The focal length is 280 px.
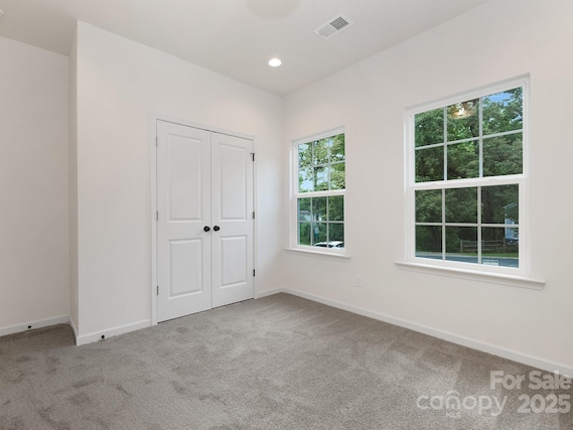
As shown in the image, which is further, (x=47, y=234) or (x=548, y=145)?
(x=47, y=234)

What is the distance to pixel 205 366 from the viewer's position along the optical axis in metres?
2.16

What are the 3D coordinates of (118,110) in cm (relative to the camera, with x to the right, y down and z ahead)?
(-166, -103, 271)

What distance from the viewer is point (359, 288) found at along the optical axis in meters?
3.33

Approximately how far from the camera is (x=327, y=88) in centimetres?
365

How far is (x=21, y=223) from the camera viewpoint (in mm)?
2764

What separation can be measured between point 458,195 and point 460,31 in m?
1.43

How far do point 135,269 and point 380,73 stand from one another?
331 cm

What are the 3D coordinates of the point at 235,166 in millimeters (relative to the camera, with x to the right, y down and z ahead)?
(-674, -627, 3653)

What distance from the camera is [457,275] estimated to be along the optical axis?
8.53ft

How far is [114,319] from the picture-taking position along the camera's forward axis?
2.66 metres

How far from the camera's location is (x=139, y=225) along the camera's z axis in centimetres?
283

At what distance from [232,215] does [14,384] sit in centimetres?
242

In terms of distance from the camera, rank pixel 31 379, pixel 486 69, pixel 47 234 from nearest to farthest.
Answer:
pixel 31 379 < pixel 486 69 < pixel 47 234

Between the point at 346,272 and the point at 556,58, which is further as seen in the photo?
the point at 346,272

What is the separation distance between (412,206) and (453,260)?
2.03 feet

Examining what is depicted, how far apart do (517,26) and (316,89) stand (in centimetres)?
204

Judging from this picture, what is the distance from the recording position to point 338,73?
11.6ft

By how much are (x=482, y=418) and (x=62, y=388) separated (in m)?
2.61

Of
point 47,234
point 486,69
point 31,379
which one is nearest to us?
point 31,379

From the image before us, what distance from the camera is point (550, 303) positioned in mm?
2168

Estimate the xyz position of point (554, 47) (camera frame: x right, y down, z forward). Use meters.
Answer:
(1.93, -1.21, 2.16)

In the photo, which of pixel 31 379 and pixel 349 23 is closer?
pixel 31 379
